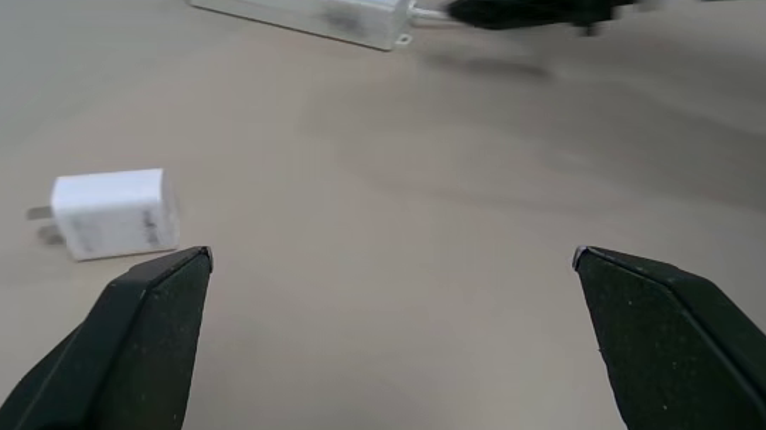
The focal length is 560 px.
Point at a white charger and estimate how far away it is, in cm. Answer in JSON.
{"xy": [106, 214], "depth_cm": 23.0}
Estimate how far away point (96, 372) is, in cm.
6.2
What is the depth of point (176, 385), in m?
0.082
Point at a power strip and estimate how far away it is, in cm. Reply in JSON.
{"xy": [340, 2], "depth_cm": 37.6}
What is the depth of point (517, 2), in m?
0.322
